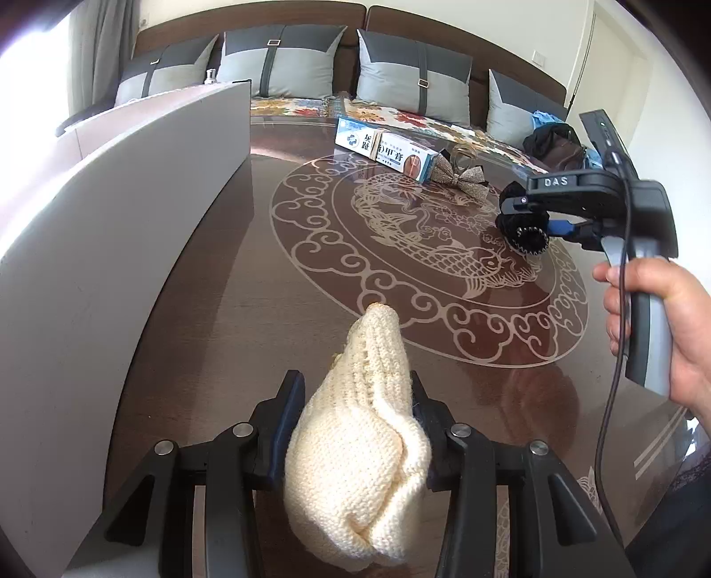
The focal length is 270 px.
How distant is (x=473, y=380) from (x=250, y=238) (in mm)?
179

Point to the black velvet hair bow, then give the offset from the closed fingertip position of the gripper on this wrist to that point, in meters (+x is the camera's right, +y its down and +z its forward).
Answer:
(525, 231), offset (0.176, -0.111, 0.093)

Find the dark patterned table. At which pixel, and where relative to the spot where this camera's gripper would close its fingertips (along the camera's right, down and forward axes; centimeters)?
[231, 285], offset (-7.3, -4.9, 3.1)

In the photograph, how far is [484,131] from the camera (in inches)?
42.58

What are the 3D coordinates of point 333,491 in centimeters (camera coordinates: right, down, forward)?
(-0.4, 4.8, 6.1)

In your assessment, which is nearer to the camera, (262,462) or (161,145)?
(262,462)

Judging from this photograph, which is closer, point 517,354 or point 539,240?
point 517,354

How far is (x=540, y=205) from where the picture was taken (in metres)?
0.184

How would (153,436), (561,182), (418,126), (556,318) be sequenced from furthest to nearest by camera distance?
1. (418,126)
2. (556,318)
3. (561,182)
4. (153,436)

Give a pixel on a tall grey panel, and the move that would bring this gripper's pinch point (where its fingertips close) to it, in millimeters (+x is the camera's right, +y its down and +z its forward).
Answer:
(133, 200), offset (-111, -90, -30)

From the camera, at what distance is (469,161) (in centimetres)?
28.4

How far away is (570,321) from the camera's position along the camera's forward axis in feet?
0.629

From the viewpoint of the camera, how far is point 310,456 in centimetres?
7.1

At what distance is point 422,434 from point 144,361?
0.144 m

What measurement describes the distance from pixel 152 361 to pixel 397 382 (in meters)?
0.130

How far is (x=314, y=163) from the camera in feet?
0.944

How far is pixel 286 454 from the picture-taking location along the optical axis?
0.249 feet

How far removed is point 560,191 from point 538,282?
9.8 cm

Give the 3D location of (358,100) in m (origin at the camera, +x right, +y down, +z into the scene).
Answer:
(0.044, -0.905, 0.943)

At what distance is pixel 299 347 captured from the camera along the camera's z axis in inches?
5.63
